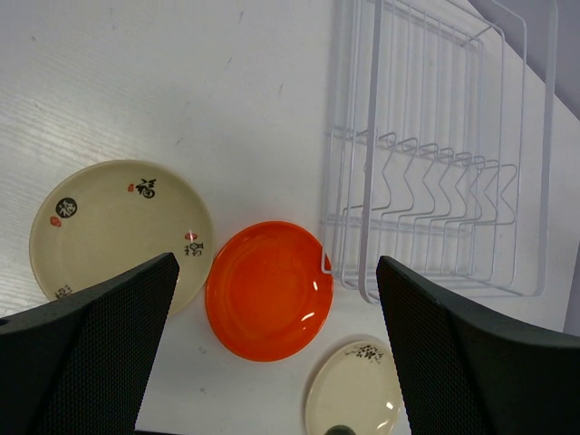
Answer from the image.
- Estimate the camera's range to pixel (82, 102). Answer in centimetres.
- 31.1 cm
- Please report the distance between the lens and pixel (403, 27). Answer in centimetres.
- 48.6 cm
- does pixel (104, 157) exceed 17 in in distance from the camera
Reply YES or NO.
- NO
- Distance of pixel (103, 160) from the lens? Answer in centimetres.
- 31.8 cm
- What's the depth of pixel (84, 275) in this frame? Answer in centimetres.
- 30.5 cm
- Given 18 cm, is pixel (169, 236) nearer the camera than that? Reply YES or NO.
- NO
